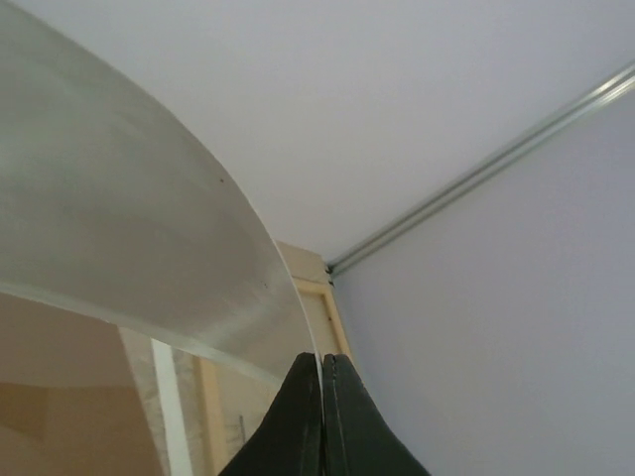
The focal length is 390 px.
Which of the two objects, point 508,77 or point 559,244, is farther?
point 559,244

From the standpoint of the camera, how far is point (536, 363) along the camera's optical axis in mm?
623

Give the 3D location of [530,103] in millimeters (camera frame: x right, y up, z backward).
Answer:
(347, 223, -631)

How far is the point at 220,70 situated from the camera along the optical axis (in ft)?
1.473

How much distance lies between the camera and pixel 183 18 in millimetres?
389

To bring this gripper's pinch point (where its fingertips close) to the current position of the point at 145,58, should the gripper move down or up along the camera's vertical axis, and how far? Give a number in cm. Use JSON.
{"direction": "up", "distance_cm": 22.9}

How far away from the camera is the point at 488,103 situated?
0.607m

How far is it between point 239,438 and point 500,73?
2.034ft

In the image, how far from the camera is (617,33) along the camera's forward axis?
1.807 ft

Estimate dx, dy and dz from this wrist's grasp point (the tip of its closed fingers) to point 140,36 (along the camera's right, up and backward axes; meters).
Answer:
(-0.185, 0.243, -0.299)

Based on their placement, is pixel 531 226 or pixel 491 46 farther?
pixel 531 226

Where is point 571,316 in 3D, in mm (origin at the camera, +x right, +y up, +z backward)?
(398, -123, -606)

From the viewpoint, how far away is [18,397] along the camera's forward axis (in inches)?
13.79

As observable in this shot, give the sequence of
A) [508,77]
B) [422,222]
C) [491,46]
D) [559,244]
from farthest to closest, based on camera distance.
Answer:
[422,222]
[559,244]
[508,77]
[491,46]

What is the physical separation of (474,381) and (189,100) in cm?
63.7

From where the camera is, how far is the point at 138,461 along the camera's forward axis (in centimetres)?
39.4

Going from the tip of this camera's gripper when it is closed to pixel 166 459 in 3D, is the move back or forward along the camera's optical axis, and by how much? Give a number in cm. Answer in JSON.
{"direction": "forward", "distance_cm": 31.9}

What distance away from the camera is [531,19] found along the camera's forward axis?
492 mm

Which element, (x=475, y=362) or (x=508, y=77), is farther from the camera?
(x=475, y=362)

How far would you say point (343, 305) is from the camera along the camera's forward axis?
906 millimetres

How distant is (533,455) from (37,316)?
0.704 metres

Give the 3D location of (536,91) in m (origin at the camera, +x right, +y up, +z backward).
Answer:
(0.346, 0.235, -0.611)

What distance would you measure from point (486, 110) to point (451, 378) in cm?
46.9

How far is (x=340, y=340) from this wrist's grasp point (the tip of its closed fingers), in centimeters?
67.9

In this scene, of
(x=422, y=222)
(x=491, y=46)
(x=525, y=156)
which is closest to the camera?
(x=491, y=46)

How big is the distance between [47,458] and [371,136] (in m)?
0.550

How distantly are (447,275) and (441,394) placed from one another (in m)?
0.222
